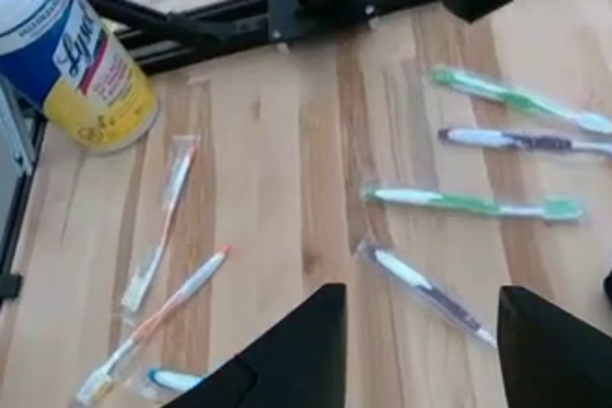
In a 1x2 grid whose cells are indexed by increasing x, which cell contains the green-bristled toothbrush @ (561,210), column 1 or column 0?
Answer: column 1
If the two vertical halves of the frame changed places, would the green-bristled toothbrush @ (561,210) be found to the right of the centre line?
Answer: no
